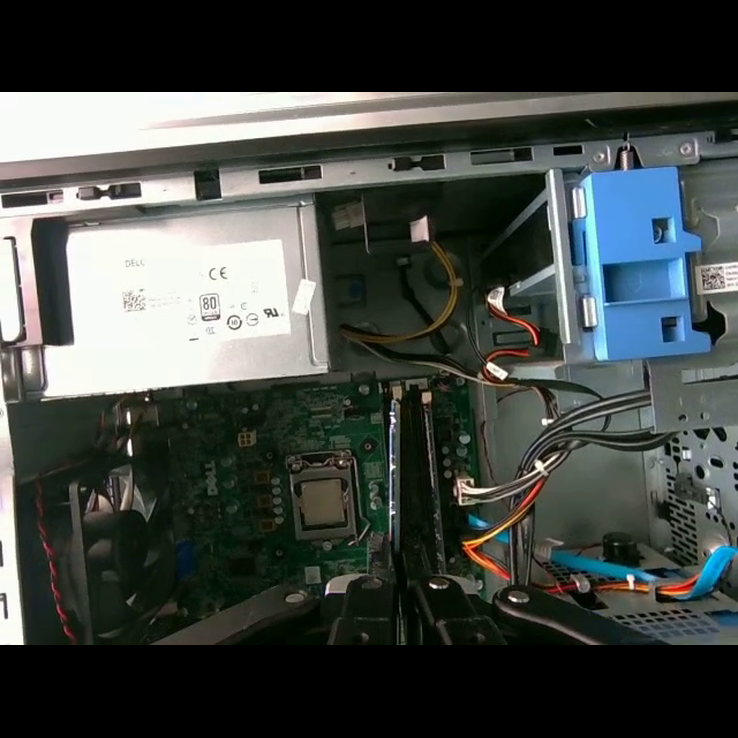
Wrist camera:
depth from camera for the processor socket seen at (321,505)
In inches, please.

The distance between the lens and the processor socket seen at (321,505) is 13.5 inches.

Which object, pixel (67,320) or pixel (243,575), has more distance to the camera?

Between pixel (67,320) and pixel (243,575), the more distant from the lens is pixel (243,575).

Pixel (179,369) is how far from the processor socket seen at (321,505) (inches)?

Going straight from the processor socket seen at (321,505) to pixel (179,369) covers 7.0 inches.

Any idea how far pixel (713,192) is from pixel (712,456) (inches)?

From pixel (713,192) to pixel (712,456) it is 7.4 inches.

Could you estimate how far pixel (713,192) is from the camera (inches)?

In this image, the depth of pixel (713,192) is roughly 7.9 inches.

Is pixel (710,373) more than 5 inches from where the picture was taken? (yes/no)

yes

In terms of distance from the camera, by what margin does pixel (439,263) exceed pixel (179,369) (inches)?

Along the optical axis, pixel (439,263) is offset behind pixel (179,369) by 5.9 inches.

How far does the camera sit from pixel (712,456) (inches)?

Seen from the camera, pixel (712,456) lies at a depth of 12.0 inches.

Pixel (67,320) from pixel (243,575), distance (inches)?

In the real scene, pixel (67,320) and pixel (243,575) are separated by 9.1 inches, point to point.

